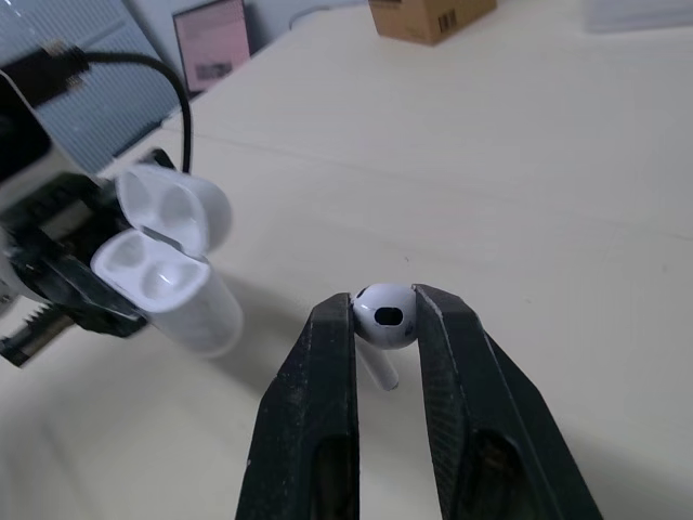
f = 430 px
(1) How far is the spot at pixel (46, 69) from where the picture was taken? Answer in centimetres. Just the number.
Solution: 16.7
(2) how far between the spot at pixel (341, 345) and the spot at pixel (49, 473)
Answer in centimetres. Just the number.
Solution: 31.8
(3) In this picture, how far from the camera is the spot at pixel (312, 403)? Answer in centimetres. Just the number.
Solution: 6.3
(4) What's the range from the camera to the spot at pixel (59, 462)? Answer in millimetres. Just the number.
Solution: 289
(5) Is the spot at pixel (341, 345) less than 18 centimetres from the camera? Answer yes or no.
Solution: Yes
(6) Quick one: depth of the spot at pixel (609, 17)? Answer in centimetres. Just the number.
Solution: 39.6
